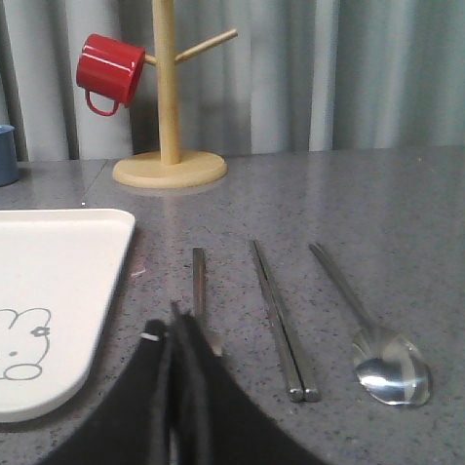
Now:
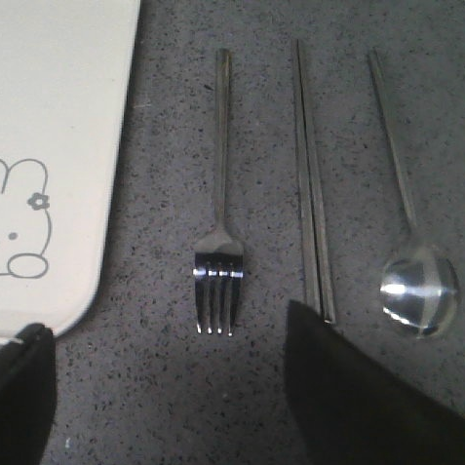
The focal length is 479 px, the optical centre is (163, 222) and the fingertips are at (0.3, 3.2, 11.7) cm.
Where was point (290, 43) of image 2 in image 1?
[249, 243]
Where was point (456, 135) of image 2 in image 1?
[393, 281]
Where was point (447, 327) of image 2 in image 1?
[428, 395]
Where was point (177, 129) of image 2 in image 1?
[163, 287]
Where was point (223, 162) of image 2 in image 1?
[202, 301]
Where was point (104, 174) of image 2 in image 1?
[98, 312]
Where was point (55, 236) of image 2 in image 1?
[51, 351]
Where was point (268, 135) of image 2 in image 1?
[238, 287]
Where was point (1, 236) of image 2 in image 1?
[2, 354]
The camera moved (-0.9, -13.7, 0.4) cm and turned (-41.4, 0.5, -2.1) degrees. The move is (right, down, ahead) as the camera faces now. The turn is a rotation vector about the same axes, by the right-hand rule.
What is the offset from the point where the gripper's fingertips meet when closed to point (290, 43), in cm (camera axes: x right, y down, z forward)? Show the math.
Match in image 1: (249, 243)
Lens distortion: small
Corrected for the turn = (249, 243) rotated by (41.4, -0.5, 2.1) degrees = (275, -159)
Parallax in y = -159 − 43 = -202 px
Pixels from centre = -159 − 222 = -381 px
Depth = (focal length × move down − pixels from centre × move ahead) / parallax = (479 × (-13.7) − (-381) × 0.4) / (-202) = (-6562.3 − (-152.4)) / (-202) = -6409.9 / (-202) = 31.7 cm
Right of the camera = (x − centre x) × depth / focal length = (290 − 163) × 31.7 / 479 = 8.4 cm
Down from the camera = (y − centre y) × depth / focal length = (43 − 222) × 31.7 / 479 = -11.8 cm
From the fingertips = (right, down, depth) − fingertips = (8.4, -11.8, 31.7) − (0.3, 3.2, 11.7) = (8.1, -15.0, 20.0) cm
Between the fingers? no
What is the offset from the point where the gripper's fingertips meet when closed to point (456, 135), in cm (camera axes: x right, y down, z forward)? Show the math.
Match in image 1: (393, 281)
Lens distortion: small
Corrected for the turn = (393, 281) rotated by (41.4, -0.5, 2.1) degrees = (436, -94)
Parallax in y = -94 − 135 = -229 px
Pixels from centre = -94 − 222 = -316 px
Depth = (focal length × move down − pixels from centre × move ahead) / parallax = (479 × (-13.7) − (-316) × 0.4) / (-229) = (-6562.3 − (-126.4)) / (-229) = -6435.9 / (-229) = 28.1 cm
Right of the camera ≈ 17.0 cm
Down from the camera ≈ -5.0 cm
From the fingertips = (right, down, depth) − fingertips = (17.0, -5.0, 28.1) − (0.3, 3.2, 11.7) = (16.7, -8.2, 16.4) cm
Between the fingers? no
